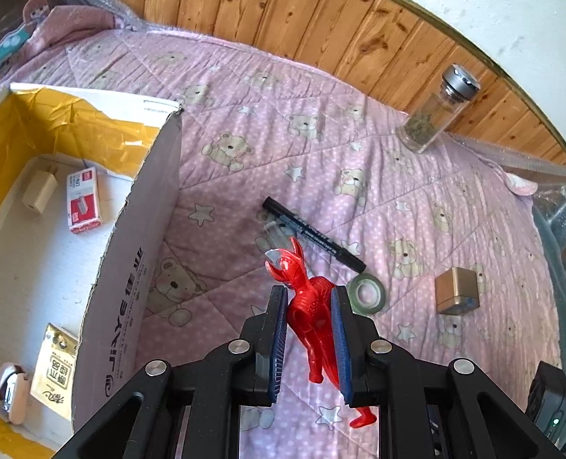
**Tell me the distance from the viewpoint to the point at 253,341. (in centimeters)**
8.7

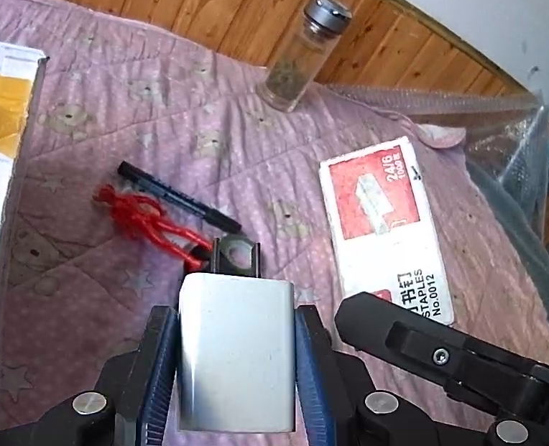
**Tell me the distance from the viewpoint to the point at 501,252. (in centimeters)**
75.9

